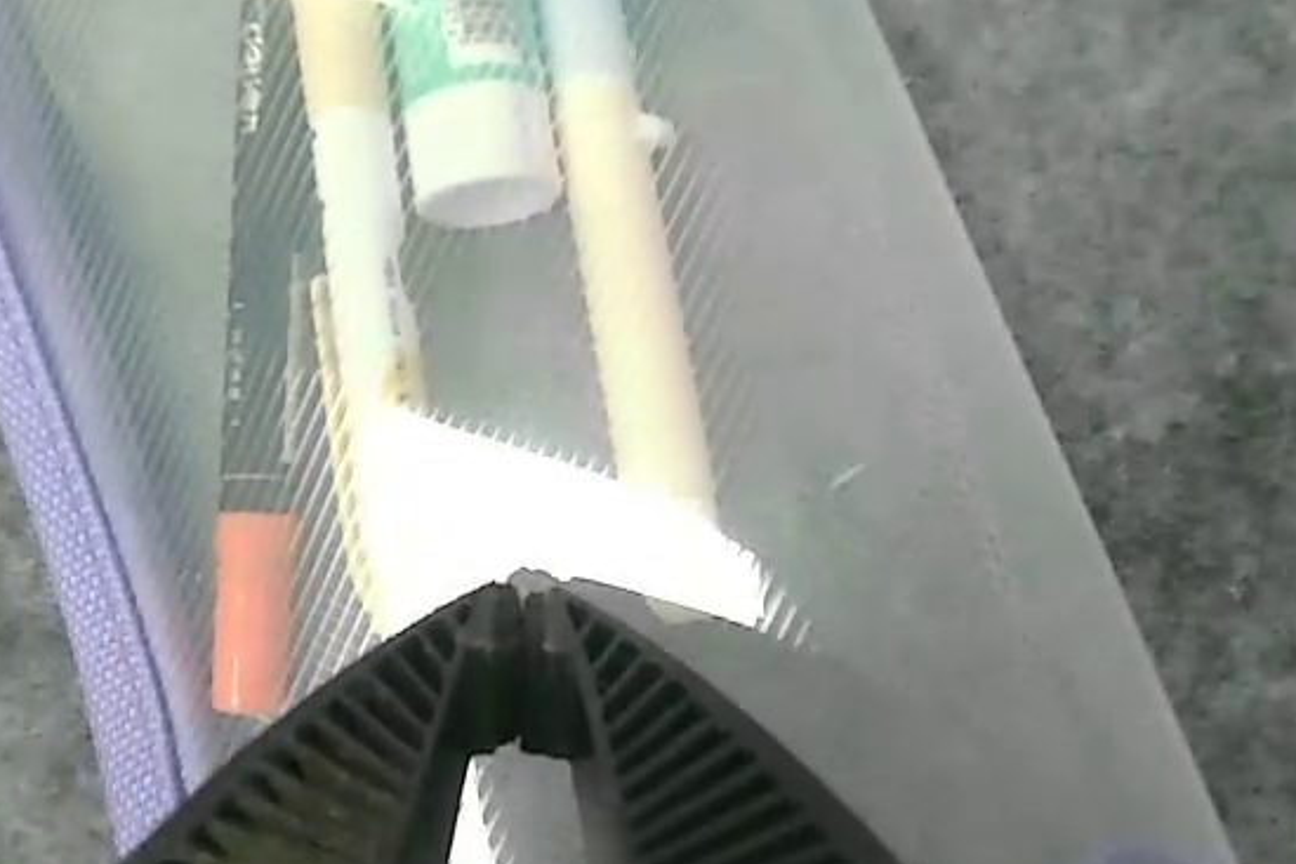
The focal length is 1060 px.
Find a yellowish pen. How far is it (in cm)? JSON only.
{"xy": [356, 234], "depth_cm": 15.5}
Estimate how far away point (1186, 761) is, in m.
0.138
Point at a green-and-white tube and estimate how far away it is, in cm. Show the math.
Position in the image: (458, 45)
Edge pixels: (395, 59), (540, 37)
Apparent span = sqrt((540 - 395)^2 + (59 - 37)^2) = 147 px
Actual span: about 2.2 cm
Depth = focal length * actual span / apparent span = 1060 * 2.2 / 147 = 15.9 cm
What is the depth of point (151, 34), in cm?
16.2
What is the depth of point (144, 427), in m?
0.150
